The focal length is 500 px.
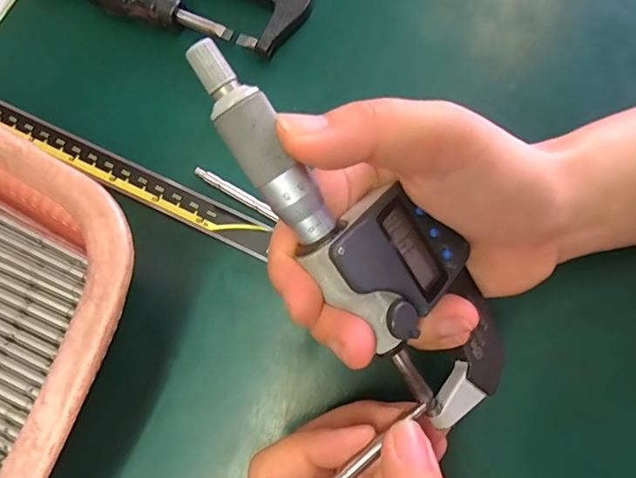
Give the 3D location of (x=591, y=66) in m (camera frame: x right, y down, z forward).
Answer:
(0.145, -0.091, 0.264)

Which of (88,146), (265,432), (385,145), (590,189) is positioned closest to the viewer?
(385,145)

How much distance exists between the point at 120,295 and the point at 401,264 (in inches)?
3.80

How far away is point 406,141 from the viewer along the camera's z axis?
14.8 cm

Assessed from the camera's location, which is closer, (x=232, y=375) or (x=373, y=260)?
(x=373, y=260)

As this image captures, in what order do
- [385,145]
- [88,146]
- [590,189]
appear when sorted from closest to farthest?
1. [385,145]
2. [590,189]
3. [88,146]

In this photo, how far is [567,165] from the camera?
0.168 m

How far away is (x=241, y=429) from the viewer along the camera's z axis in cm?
23.0

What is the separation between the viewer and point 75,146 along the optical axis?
0.846ft

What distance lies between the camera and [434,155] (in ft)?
0.496

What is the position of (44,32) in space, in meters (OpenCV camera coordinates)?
(-0.153, -0.116, 0.279)

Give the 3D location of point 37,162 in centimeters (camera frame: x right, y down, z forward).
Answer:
(-10.3, -2.8, 18.2)

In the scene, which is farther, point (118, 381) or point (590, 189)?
point (118, 381)

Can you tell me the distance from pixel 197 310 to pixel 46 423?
3.51 inches

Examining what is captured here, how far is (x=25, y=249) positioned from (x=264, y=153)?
0.476 ft

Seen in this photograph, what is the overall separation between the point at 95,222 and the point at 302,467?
4.45 inches

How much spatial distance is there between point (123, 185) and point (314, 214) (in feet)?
0.454

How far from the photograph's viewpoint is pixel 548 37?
0.268 meters

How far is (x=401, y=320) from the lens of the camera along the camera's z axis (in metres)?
0.161

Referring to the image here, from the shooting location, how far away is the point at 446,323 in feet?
0.558

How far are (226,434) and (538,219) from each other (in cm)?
16.5

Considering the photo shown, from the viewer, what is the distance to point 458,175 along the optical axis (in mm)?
154

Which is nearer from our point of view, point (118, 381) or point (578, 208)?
point (578, 208)
